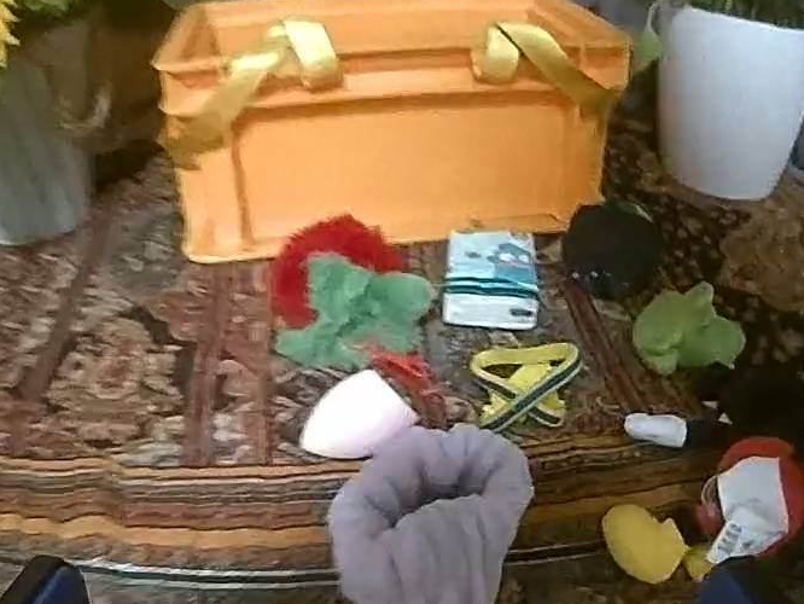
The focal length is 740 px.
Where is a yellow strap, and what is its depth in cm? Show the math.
Position in the image: (523, 381)
Opposite edges: (523, 346), (530, 421)
Span in pixels = √((530 − 523)² + (421 − 346)²) = 75 px
True span ≈ 3.7 cm
Depth = focal length × true span / span in pixels = 740 × 3.7 / 75 = 36.5 cm
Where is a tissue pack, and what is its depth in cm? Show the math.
Position in the image: (490, 279)
Opposite edges: (445, 277), (539, 283)
Span in pixels = √((539 − 445)² + (283 − 277)²) = 94 px
True span ≈ 5.3 cm
Depth = focal length × true span / span in pixels = 740 × 5.3 / 94 = 41.7 cm
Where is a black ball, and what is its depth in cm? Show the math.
Position in the image: (611, 247)
Opposite edges: (581, 285), (648, 217)
Span in pixels = √((648 − 581)² + (285 − 217)²) = 95 px
True span ≈ 5.7 cm
Depth = focal length × true span / span in pixels = 740 × 5.7 / 95 = 44.4 cm
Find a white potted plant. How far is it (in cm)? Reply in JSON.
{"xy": [735, 96], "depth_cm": 49.8}
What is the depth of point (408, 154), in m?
0.456
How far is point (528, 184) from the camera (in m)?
0.480
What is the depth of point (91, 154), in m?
0.527
